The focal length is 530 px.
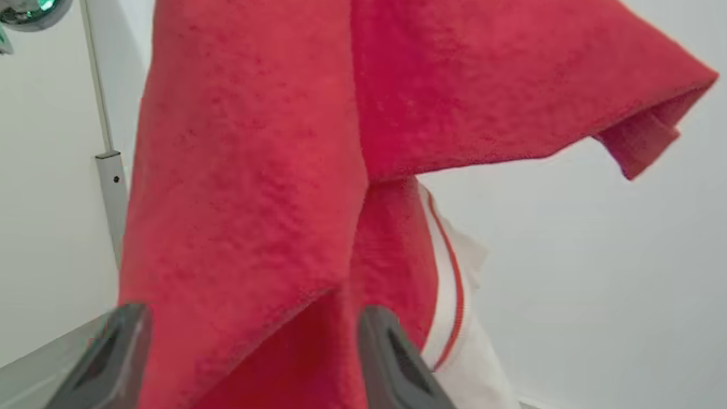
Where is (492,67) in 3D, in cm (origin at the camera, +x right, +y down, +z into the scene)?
(3.5, -3.8, 16.5)

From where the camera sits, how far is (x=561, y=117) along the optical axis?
0.539 feet

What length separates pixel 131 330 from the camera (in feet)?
0.282

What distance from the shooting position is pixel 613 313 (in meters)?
0.695

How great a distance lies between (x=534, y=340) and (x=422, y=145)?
66.2cm

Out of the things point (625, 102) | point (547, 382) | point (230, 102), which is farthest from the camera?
point (547, 382)

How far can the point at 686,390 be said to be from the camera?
67.5 cm

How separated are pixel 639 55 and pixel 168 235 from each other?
0.139 metres

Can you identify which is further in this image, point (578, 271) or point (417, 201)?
point (578, 271)

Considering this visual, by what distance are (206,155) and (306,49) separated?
39 millimetres

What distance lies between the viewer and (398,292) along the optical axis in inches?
6.86

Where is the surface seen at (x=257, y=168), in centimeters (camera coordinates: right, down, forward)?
(-2.6, -0.9, 12.5)

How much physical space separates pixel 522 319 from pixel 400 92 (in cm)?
65.1

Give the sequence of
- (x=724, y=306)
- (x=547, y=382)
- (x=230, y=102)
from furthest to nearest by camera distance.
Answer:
1. (x=547, y=382)
2. (x=724, y=306)
3. (x=230, y=102)

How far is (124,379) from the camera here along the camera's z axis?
7.5 cm

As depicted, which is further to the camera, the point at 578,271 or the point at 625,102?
the point at 578,271

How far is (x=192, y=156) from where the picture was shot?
0.129 m

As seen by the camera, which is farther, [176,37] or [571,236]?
[571,236]

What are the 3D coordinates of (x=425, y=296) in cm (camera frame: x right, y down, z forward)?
(2.0, 3.1, 17.7)

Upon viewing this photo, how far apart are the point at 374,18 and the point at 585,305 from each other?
2.081ft

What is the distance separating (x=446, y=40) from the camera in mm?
166

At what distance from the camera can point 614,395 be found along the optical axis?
719 mm

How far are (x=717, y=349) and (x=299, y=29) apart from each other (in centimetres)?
69.1
